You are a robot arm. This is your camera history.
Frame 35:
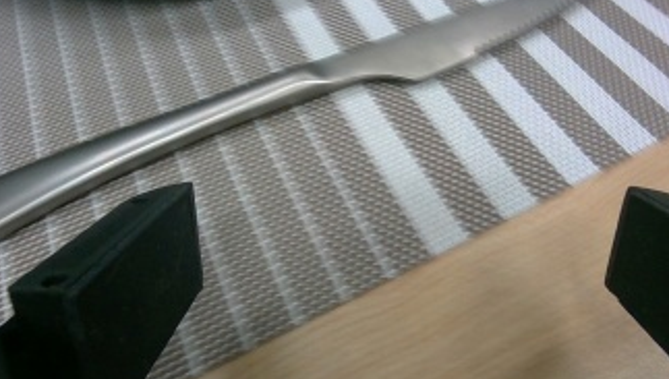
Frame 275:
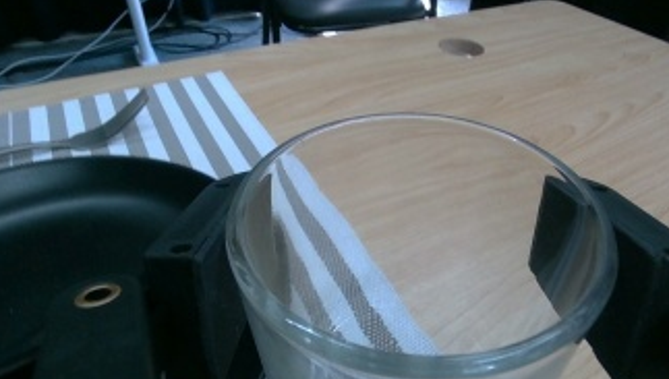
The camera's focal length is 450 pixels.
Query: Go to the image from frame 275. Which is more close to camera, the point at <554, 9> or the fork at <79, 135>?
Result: fork at <79, 135>
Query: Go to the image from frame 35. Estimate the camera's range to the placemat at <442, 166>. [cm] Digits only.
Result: 12.7
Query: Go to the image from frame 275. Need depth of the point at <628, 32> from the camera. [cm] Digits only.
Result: 52.0
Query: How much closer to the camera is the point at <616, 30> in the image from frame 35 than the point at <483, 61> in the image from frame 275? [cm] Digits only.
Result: 29.0
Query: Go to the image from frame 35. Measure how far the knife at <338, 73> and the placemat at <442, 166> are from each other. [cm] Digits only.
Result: 4.4
